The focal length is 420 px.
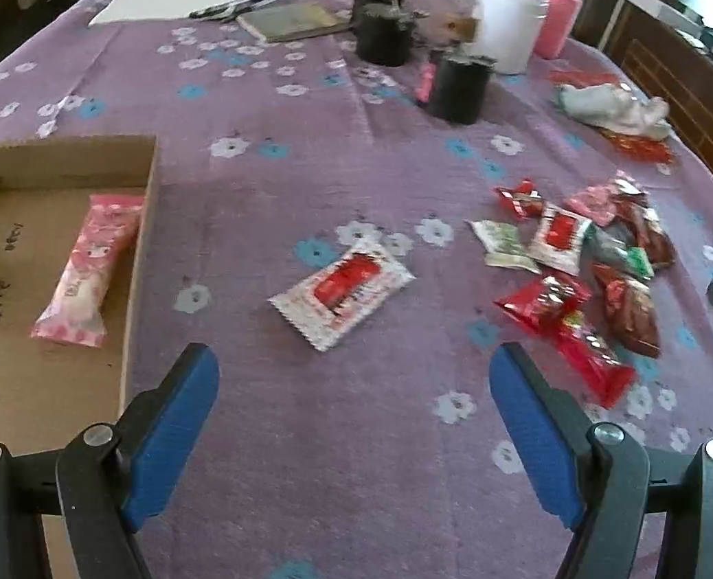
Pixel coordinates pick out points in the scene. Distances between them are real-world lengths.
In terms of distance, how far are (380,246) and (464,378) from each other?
0.09 m

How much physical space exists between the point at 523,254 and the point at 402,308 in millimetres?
84

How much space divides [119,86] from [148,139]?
14.7 centimetres

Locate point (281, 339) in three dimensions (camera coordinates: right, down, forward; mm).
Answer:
(-36, 25, 205)

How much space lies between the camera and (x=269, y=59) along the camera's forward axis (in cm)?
36.1

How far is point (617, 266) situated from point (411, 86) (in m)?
0.25

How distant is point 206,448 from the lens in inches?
6.59

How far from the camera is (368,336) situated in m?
0.21

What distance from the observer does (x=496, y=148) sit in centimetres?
33.0

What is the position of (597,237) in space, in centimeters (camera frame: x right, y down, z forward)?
(17.4, -3.2, 27.0)

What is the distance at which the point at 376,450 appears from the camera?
0.18 metres

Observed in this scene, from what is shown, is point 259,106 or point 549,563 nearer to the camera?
point 549,563

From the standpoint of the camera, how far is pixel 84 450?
0.220ft

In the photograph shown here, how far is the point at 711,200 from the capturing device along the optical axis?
0.35m

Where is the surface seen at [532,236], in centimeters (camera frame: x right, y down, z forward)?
(12.3, -3.4, 27.7)

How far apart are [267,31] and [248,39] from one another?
0.90 inches

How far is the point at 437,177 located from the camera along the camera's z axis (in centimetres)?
29.5

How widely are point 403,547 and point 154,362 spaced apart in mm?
139

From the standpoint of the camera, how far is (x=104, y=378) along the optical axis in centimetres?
16.9

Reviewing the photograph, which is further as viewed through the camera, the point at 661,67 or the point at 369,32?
the point at 661,67

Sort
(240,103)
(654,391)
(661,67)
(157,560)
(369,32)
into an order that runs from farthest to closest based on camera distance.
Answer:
(661,67)
(369,32)
(240,103)
(654,391)
(157,560)

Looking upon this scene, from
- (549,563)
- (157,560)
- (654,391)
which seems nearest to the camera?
(157,560)

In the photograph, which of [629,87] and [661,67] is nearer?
[629,87]
